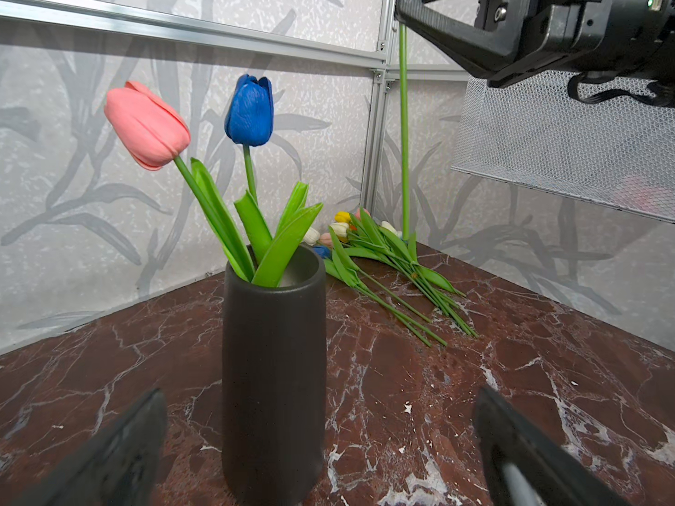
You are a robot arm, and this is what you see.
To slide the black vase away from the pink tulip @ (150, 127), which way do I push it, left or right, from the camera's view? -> right
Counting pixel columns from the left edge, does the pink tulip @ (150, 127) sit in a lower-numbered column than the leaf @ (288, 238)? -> yes
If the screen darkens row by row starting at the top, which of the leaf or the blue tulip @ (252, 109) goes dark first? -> the blue tulip
